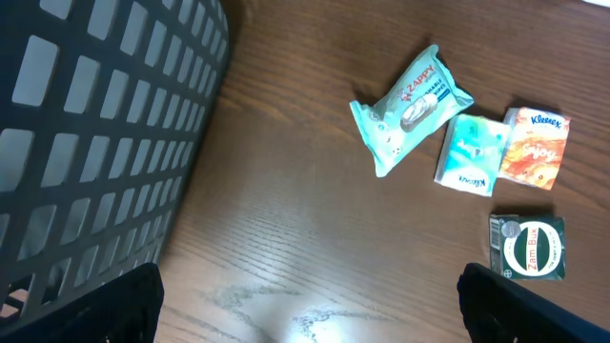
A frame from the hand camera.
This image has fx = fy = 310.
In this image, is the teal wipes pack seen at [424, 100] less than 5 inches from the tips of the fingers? No
